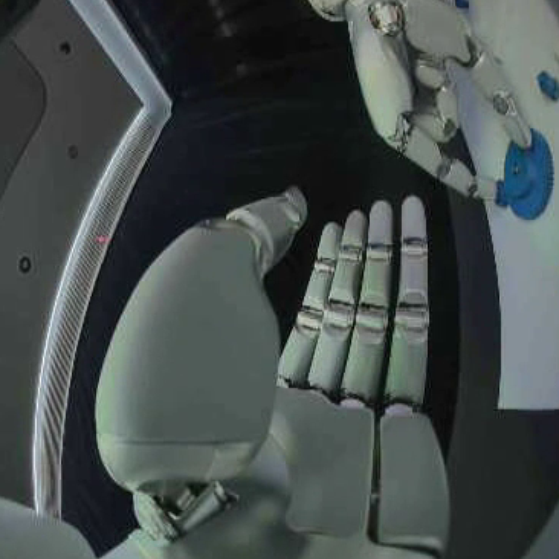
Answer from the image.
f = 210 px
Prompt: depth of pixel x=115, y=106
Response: 0.915 metres.

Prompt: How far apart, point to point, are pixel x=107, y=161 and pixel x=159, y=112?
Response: 0.604 metres.

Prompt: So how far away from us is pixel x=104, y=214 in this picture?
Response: 0.867 metres.

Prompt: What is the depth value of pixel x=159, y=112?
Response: 1.246 metres.

